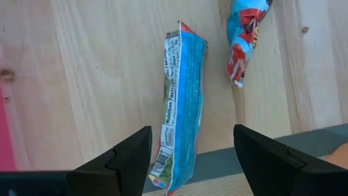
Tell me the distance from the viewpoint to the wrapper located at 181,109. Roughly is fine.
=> 5 in
